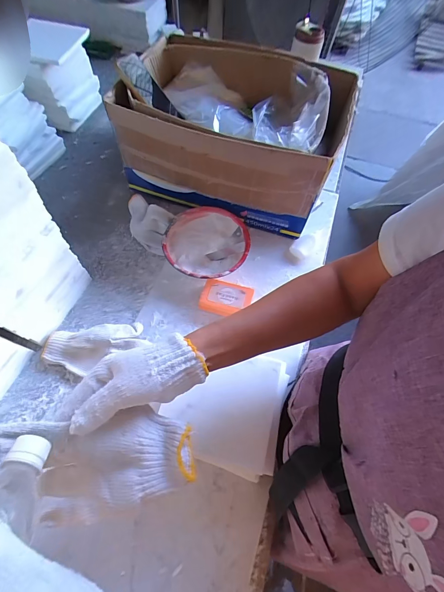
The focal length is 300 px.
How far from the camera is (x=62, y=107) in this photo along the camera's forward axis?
0.72 metres

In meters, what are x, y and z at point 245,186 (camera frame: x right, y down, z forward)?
(0.043, -0.202, 0.546)

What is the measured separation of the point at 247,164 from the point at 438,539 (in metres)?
0.49

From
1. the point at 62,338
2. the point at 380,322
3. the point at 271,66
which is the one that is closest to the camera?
the point at 380,322

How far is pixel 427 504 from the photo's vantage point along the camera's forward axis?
169 millimetres

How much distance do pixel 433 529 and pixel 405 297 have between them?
0.539ft

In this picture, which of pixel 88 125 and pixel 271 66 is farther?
pixel 88 125

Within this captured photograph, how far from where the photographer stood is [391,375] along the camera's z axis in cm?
21.4

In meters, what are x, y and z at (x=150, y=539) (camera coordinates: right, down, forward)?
(-0.099, 0.333, 0.405)

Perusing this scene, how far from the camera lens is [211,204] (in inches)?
24.24

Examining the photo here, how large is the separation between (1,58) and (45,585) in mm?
817

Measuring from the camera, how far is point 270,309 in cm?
32.3

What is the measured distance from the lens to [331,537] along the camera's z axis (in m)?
0.31

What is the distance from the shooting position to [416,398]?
182 millimetres

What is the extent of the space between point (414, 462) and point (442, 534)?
0.04 m

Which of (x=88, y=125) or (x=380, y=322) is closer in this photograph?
(x=380, y=322)

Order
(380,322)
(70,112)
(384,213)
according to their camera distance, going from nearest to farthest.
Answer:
1. (380,322)
2. (70,112)
3. (384,213)

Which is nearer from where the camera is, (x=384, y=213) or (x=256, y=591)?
(x=256, y=591)

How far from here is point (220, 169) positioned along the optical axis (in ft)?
1.73

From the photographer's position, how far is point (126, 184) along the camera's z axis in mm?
713

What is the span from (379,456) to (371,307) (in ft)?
0.46

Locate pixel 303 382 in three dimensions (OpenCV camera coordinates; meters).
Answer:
(0.113, 0.119, 0.408)

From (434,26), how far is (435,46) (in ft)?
0.33
